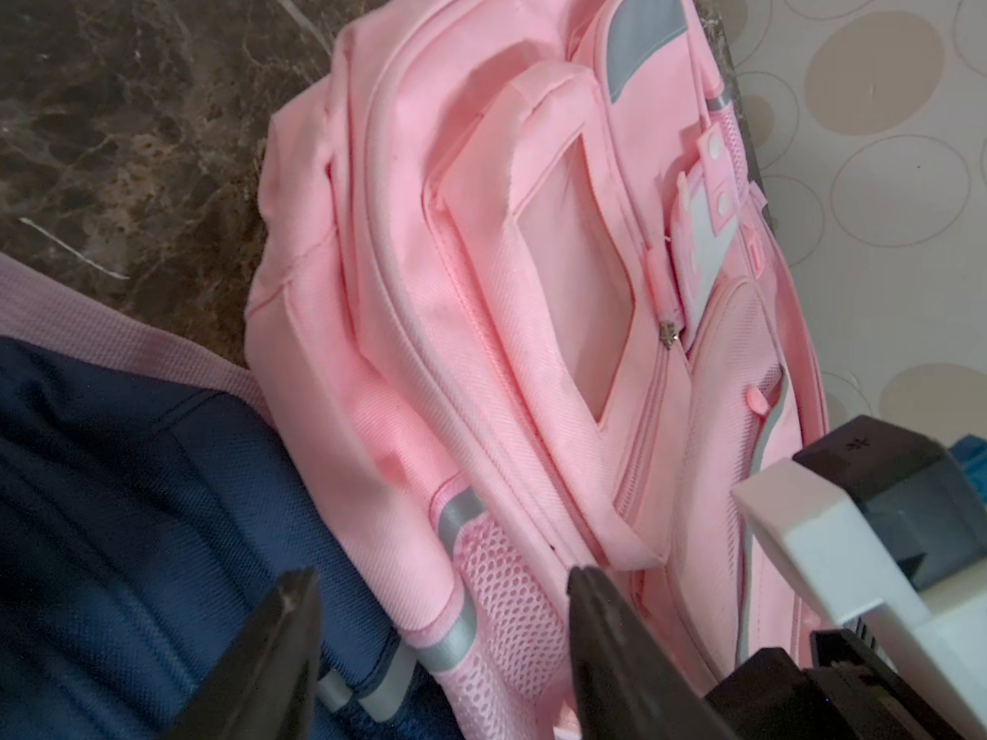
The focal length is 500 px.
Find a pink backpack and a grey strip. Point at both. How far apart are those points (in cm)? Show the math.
Pink backpack: at (533, 361), depth ≈ 14.1 cm
Grey strip: at (464, 507), depth ≈ 13.2 cm
Gap in the image plane ≈ 4.0 cm
Depth gap = 14.1 − 13.2 = 0.9 cm
Straight-line distance = √(gap in the image plane² + depth gap²) = √(4.0² + 0.9²) = 4.1 cm
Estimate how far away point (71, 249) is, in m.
0.139
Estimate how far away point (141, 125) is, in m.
0.153
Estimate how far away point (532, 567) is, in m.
0.136
